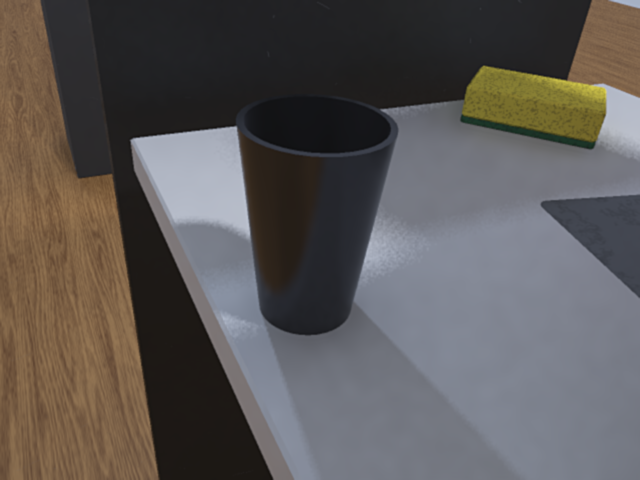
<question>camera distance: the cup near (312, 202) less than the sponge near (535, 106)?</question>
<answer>Yes</answer>
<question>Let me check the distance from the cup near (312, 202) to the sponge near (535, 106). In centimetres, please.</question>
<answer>About 33.0 centimetres, straight-line.</answer>
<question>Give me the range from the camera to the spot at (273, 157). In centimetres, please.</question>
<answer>Roughly 20.8 centimetres.</answer>
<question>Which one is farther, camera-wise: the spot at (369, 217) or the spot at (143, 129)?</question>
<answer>Farther: the spot at (143, 129)</answer>
